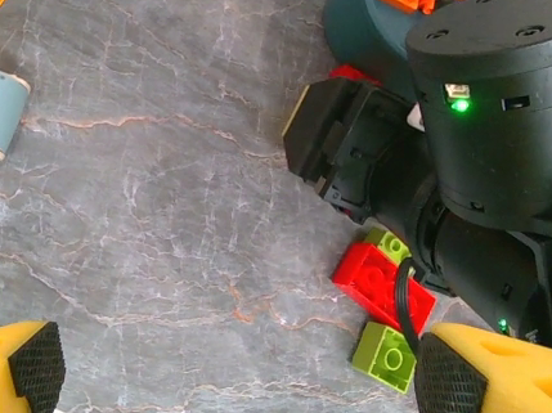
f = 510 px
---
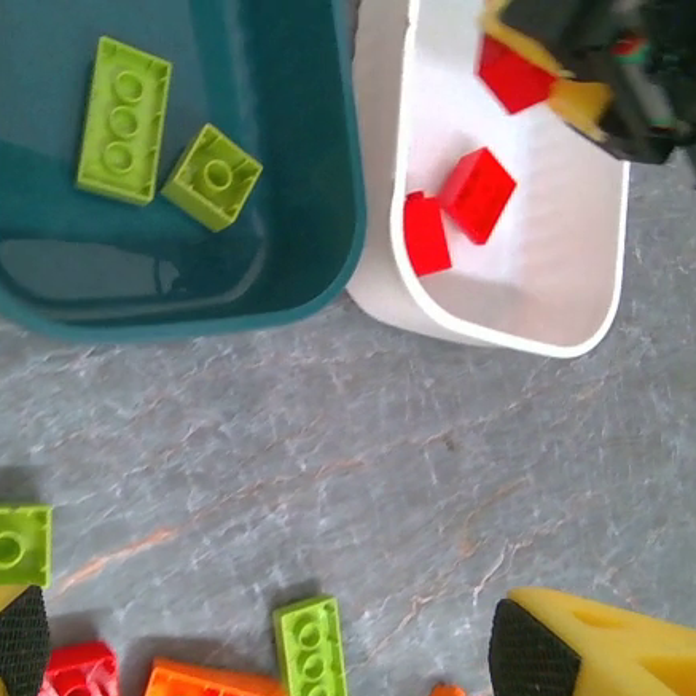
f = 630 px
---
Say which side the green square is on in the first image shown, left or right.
Right.
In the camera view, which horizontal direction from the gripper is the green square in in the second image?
Left.
